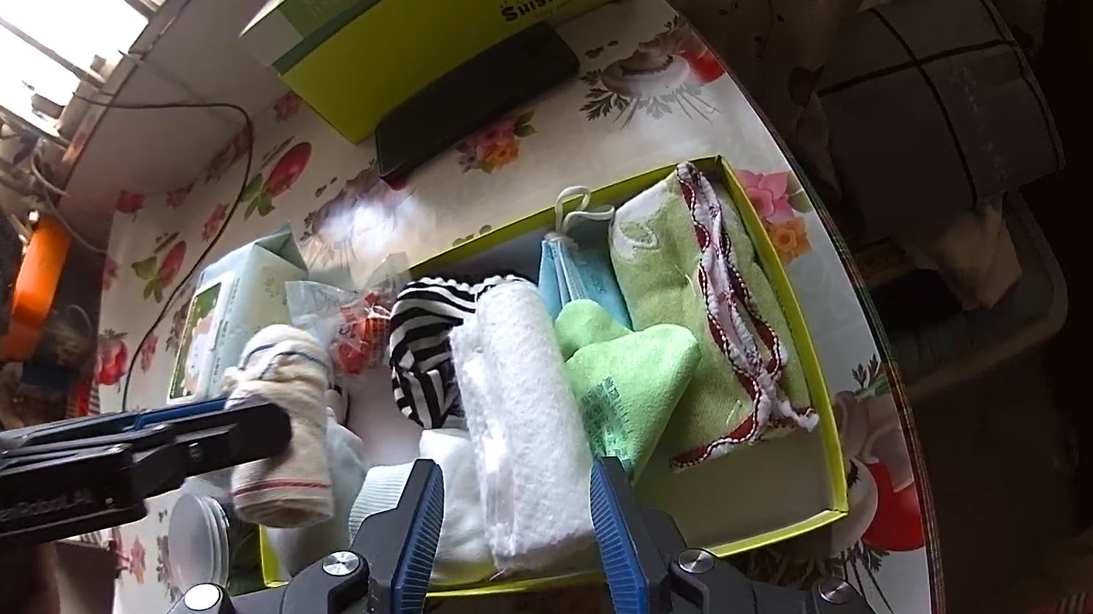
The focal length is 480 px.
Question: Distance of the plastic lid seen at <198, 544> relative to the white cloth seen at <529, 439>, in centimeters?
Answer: Approx. 22.2 centimeters.

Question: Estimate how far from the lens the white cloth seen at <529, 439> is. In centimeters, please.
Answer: Approx. 15.9 centimeters.

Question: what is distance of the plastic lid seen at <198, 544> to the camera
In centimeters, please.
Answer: Approx. 22.2 centimeters.

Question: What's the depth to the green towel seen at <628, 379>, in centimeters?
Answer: Approx. 15.5 centimeters.

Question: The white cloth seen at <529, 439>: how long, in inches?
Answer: Approx. 4.2 inches.

